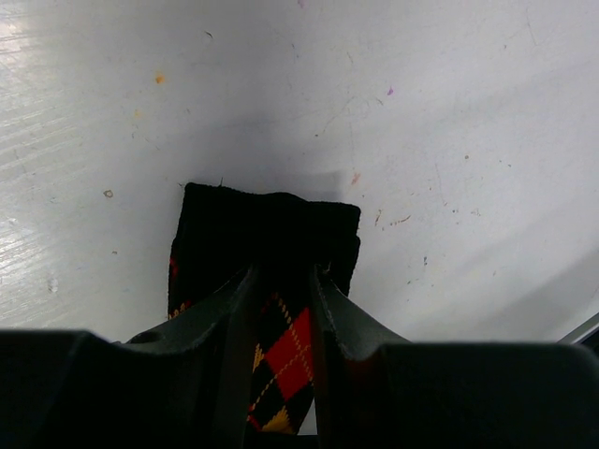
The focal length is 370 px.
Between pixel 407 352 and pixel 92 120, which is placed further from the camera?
pixel 92 120

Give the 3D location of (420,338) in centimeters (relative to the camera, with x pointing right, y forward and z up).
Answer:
(8.3, 24.6, -7.5)

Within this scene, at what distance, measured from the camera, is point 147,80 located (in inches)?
4.74

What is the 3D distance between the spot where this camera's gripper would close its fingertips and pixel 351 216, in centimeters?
4.0

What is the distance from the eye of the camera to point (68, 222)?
126mm

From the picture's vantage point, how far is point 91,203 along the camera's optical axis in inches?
5.00

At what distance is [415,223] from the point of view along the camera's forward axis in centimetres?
20.1

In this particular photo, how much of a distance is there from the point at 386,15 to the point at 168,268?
13.6cm

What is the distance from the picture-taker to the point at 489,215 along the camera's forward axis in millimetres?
228

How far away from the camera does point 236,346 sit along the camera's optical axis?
0.315 ft

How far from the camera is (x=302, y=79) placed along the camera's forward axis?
14.3cm

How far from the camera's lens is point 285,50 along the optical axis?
13.6 cm

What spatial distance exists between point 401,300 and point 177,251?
0.14 meters

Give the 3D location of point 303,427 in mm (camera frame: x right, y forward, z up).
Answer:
(3, 210, -116)

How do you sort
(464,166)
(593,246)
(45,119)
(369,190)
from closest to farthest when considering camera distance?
1. (45,119)
2. (369,190)
3. (464,166)
4. (593,246)

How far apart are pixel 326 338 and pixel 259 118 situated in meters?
0.10

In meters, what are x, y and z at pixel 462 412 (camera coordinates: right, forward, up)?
(0.013, 0.029, -0.015)

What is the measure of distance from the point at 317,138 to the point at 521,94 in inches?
5.07

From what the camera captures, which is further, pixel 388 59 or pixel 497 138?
pixel 497 138

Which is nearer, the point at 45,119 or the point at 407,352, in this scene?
the point at 407,352

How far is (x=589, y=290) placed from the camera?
34.0cm

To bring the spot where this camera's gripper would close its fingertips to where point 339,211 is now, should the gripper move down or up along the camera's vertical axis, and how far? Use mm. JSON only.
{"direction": "up", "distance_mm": 24}

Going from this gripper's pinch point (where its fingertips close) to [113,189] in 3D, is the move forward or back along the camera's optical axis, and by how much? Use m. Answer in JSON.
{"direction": "back", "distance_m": 0.021}

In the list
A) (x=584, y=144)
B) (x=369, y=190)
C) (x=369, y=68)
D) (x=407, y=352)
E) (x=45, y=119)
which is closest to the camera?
(x=407, y=352)

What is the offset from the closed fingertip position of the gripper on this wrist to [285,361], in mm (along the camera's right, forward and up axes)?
(0, 21, -45)

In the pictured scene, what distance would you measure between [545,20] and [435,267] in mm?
144

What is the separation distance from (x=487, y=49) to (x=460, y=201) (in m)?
0.08
